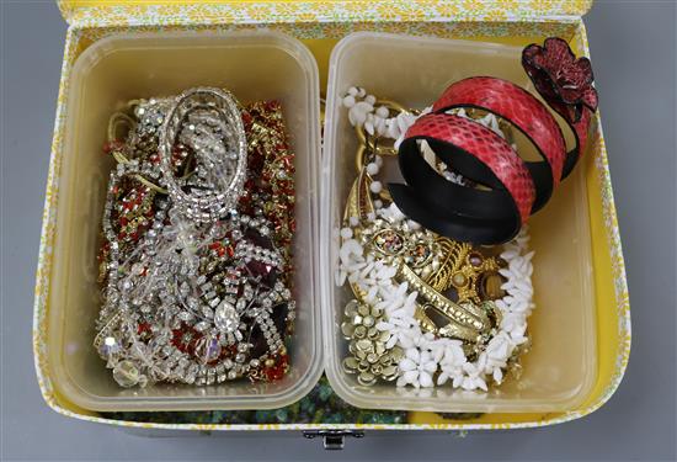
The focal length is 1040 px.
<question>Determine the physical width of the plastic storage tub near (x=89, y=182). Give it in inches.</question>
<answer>Around 4.6 in.</answer>
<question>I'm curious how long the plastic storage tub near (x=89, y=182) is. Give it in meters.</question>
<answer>Around 0.175 m.</answer>
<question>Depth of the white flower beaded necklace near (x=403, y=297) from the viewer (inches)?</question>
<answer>Around 18.8 in.</answer>
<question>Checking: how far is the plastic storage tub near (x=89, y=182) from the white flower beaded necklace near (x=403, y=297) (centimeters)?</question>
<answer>Around 15.4 cm.</answer>
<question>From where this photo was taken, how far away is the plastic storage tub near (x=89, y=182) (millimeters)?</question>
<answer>Around 479 mm.</answer>
